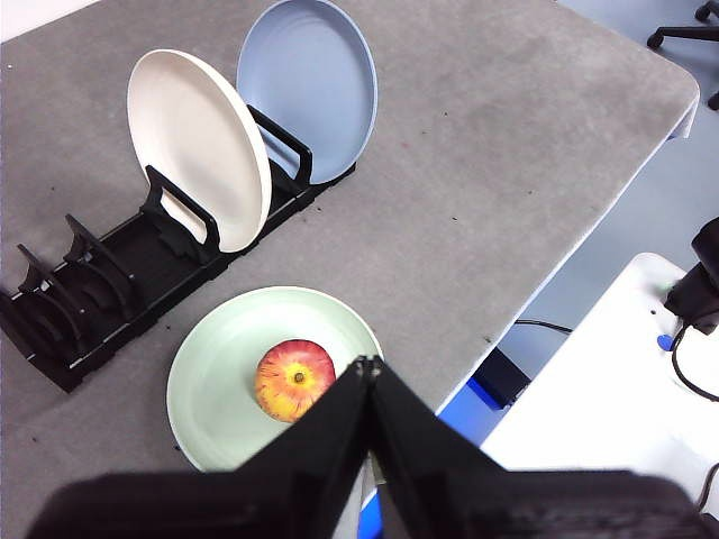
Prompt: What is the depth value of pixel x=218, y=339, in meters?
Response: 0.510

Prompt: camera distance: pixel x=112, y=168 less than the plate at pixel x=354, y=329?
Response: no

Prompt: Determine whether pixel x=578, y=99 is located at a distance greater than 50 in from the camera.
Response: no

